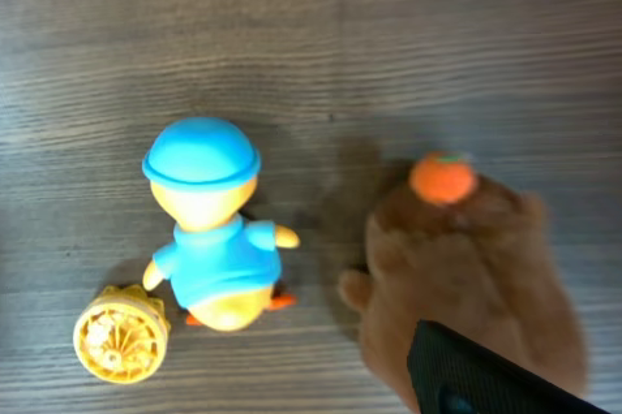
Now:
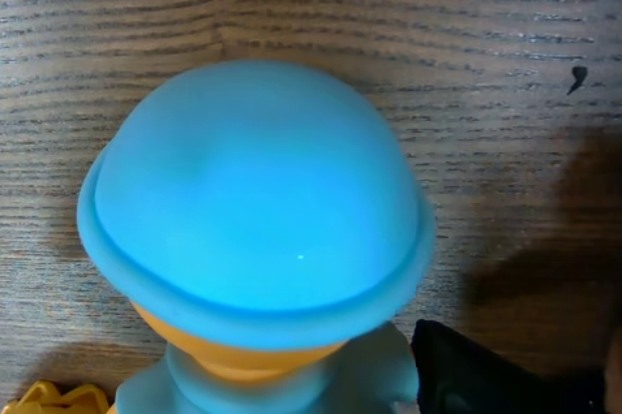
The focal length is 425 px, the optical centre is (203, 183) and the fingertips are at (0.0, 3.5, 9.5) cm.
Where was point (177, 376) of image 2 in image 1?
[177, 235]
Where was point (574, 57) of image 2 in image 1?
[328, 111]
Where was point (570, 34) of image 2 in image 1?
[324, 103]
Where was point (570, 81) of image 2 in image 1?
[329, 120]
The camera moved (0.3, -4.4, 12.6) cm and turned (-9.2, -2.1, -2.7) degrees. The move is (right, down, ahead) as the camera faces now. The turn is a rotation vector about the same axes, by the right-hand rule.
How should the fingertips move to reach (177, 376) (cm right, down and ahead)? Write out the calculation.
Match in image 1: (177, 235)
Lens distortion: small
Corrected for the turn = (177, 235) rotated by (9.2, 2.1, 2.7) degrees = (192, 166)
Disparity in y = 166 - 376 = -210 px
Pixels from centre = 166 - 183 = -17 px
Depth = (focal length × move down - pixels from centre × move ahead) / disparity = (425 × (-4.4) - (-17) × 12.6) / (-210) = (-1870 - (-214.2)) / (-210) = -1655.8 / (-210) = 7.9 cm
Right of the camera = (x - centre x) × depth / focal length = (177 - 203) × 7.9 / 425 = -0.5 cm
Down from the camera = (y - centre y) × depth / focal length = (376 - 183) × 7.9 / 425 = 3.6 cm
From the fingertips = (right, down, depth) - fingertips = (-0.5, 3.6, 7.9) - (0.0, 3.5, 9.5) = (-0.5, 0.1, -1.6) cm
If I closed now, would that point be between the fingertips? yes
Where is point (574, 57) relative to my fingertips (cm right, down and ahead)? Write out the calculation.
Match in image 1: (328, 111)
Lens distortion: small
Corrected for the turn = (328, 111) rotated by (9.2, 2.1, 2.7) degrees = (356, 44)
Disparity in x = 356 - 574 = -218 px
Pixels from centre = 356 - 203 = 153 px
Depth = (focal length × move right - pixels from centre × move ahead) / disparity = (425 × 0.3 - 153 × 12.6) / (-218) = (127.5 - 1927.8) / (-218) = -1800.3 / (-218) = 8.3 cm
Right of the camera = (x - centre x) × depth / focal length = (574 - 203) × 8.3 / 425 = 7.2 cm
Down from the camera = (y - centre y) × depth / focal length = (57 - 183) × 8.3 / 425 = -2.5 cm
From the fingertips = (right, down, depth) - fingertips = (7.2, -2.5, 8.3) - (0.0, 3.5, 9.5) = (7.2, -6.0, -1.2) cm
If I closed now, would that point be between the fingertips? no
